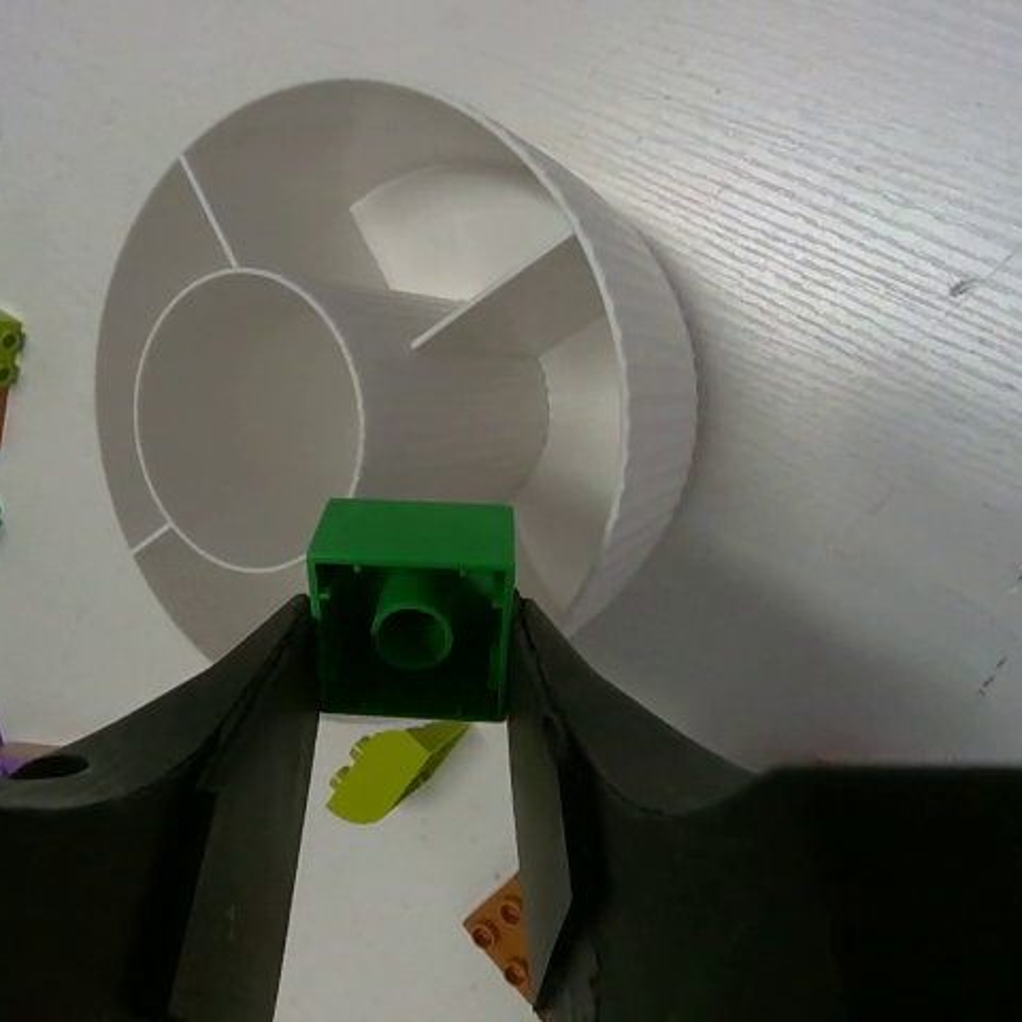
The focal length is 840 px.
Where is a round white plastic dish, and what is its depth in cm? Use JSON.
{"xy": [369, 299], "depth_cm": 17.4}
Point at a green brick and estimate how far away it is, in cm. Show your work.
Pixel: (411, 580)
Edge pixels: (405, 715), (414, 502)
Size in pixels = √((414 − 405)² + (715 − 502)²) = 213 px
Physical size ≈ 3.6 cm
Distance = focal length × physical size ÷ size in pixels = 840 × 3.6 ÷ 213 = 14.2 cm
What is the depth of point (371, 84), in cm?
17.2
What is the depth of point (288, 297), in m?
0.171
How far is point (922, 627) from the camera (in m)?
0.223
